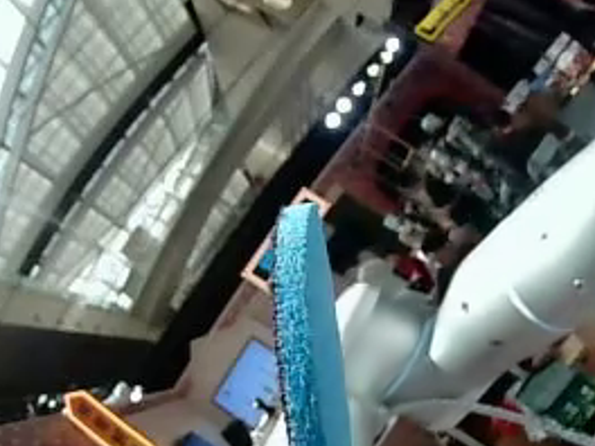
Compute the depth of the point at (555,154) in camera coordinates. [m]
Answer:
about 3.477 metres
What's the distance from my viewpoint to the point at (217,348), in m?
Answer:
about 7.146 metres
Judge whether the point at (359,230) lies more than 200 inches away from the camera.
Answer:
yes
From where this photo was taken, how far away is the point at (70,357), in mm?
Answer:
about 5648 millimetres
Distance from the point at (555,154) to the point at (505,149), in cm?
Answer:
about 46.9 centimetres
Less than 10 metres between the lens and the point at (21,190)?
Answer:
yes
